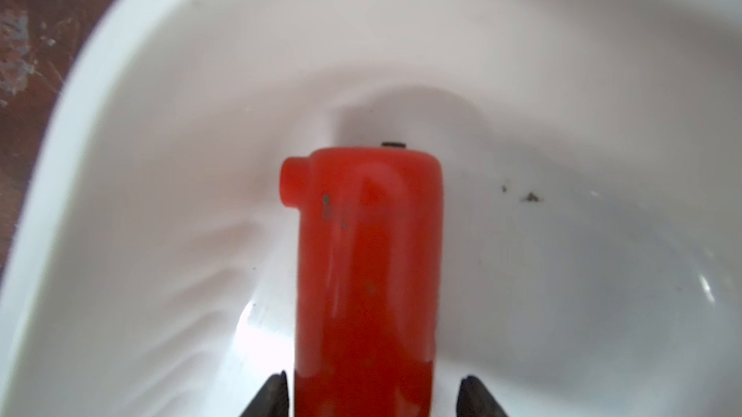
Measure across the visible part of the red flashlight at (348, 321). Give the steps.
Physical size ≈ 3.3 cm
Opposite edges: (296, 321), (436, 321)
Apparent size = 436 - 296 = 140 px
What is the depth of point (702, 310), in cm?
9.8
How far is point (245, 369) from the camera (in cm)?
11.8
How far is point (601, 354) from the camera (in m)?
0.10
